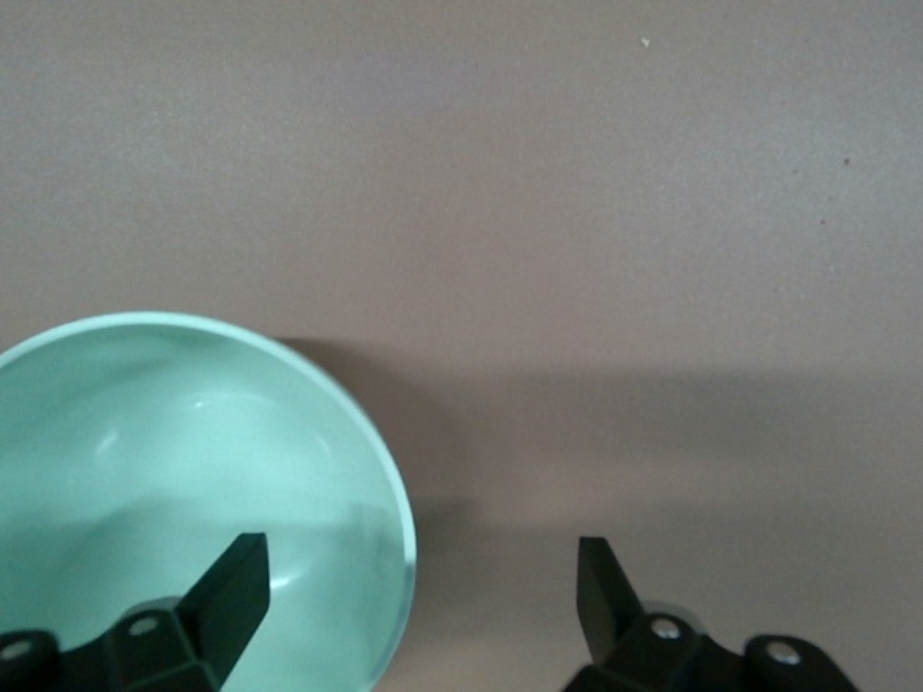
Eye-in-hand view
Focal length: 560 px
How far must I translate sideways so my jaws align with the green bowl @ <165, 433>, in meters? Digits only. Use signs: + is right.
-0.092
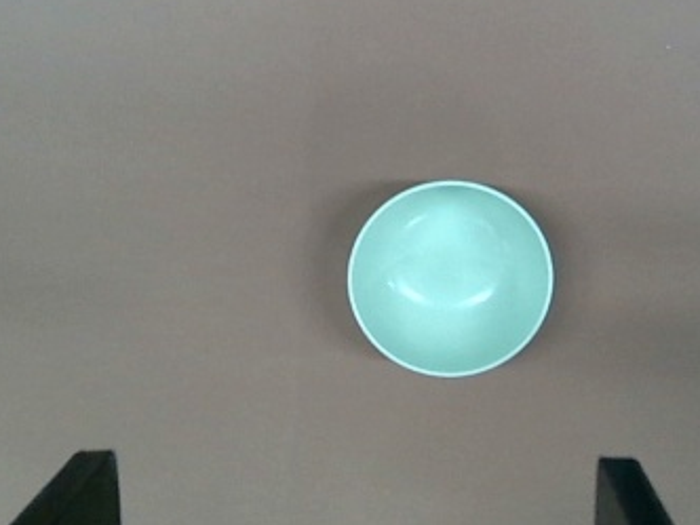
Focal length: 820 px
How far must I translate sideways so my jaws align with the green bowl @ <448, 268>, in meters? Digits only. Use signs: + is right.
0.036
